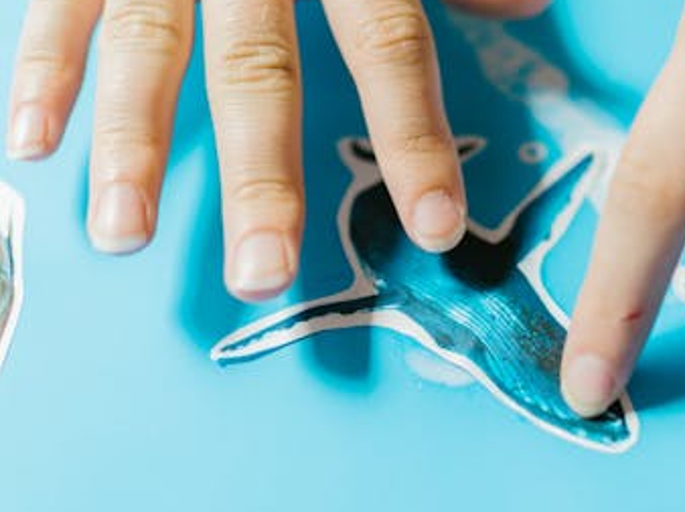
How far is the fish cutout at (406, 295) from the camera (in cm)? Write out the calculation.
Opposite edges: (211, 357), (601, 157)
Actual size ≈ 7.3 cm
Size in pixels = √((601 - 211)² + (357 - 157)²) = 438 px
Focal length ≈ 1970 px
Distance from the camera = focal length · actual size / size in pixels = 1970 · 7.3 / 438 = 32.8 cm
